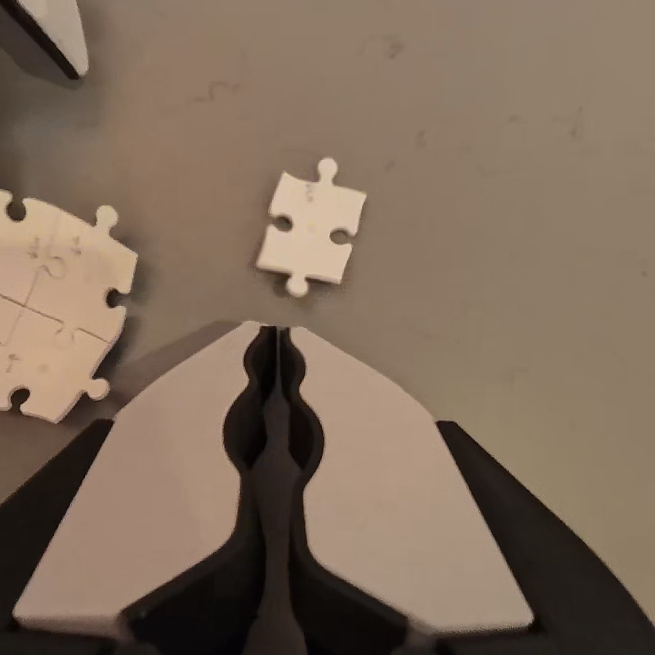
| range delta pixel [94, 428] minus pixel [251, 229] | -0.066 meters |
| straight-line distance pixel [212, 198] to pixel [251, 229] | 0.014 meters |
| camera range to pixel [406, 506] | 0.078 meters |
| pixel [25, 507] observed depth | 0.071 meters |
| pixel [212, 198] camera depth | 0.153 meters |
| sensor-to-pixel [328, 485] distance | 0.080 meters |
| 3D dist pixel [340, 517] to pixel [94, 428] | 0.045 meters |
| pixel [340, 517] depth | 0.074 meters |
